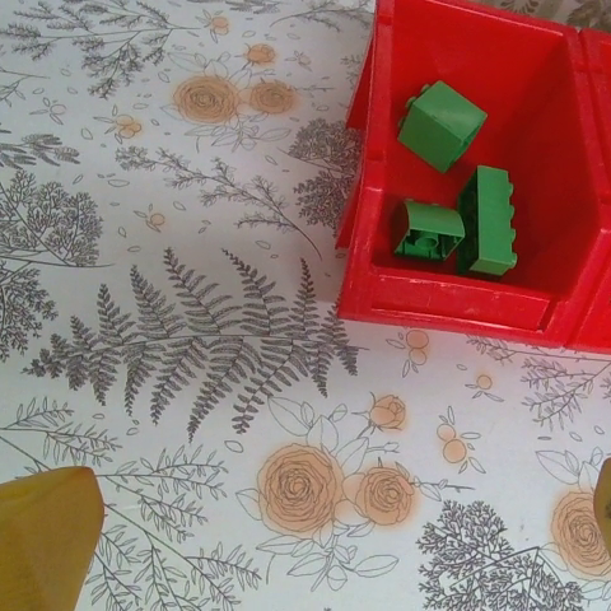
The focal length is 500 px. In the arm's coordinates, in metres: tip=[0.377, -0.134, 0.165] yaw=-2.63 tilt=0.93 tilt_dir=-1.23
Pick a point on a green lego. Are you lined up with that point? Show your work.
Green lego: pixel (442, 124)
Spot straight below the gripper: (274, 525)
Error right in the picture ≈ 0.086 m
Error up in the picture ≈ 0.216 m
Picture right, in the arm's axes = (cos(yaw), sin(yaw)) = (cos(-2.63), sin(-2.63)) = (-0.872, -0.490)
Picture up, in the arm's axes = (-sin(yaw), cos(yaw)) = (0.490, -0.872)
Move = error right * picture right + error up * picture up = 0.086 * (-0.872, -0.490) + 0.216 * (0.490, -0.872) = (0.031, -0.230) m
New position = tip + move = (0.377, -0.134) + (0.031, -0.230) = (0.408, -0.364) m
Length of the move = sqrt(0.031^2 + (-0.230)^2) = 0.232 m
Lined up (within 0.02 m)? 0.232 >= 0.02, so no
